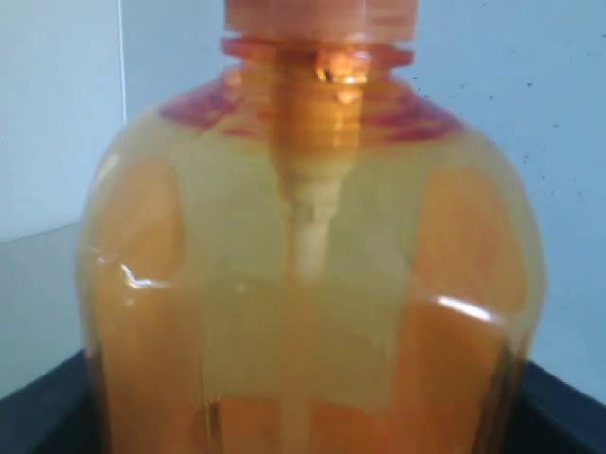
- How far would I have to move to get from point [93, 31] to point [570, 221] in a straight line?
Options: 0.670 metres | 1.057 metres | 1.669 metres
- 0.670 metres
- How much further from the lens than point [556, 71] is point [150, 40]?
Options: 0.308 metres | 0.664 metres | 0.143 metres | 1.434 metres
- 0.308 metres
- What's the camera's distance to point [93, 31]?
Options: 1.264 metres | 0.696 metres
- 0.696 metres
- Which one is less deep in the scene, point [570, 221] or point [34, 85]?
Options: point [34, 85] | point [570, 221]
- point [570, 221]
- Could you estimate how far point [78, 68] is from the camera?
Options: 0.495 metres | 0.699 metres | 0.351 metres
- 0.699 metres
